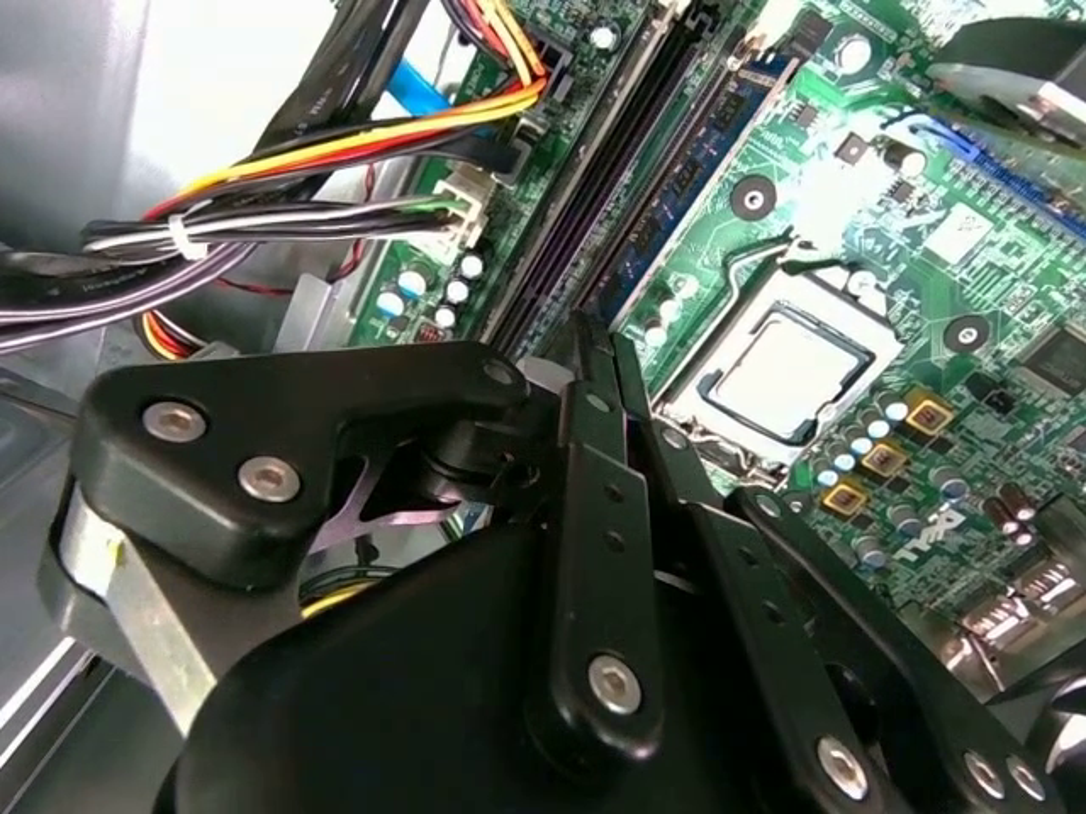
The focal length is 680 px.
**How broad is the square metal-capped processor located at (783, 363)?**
around 2.2 inches

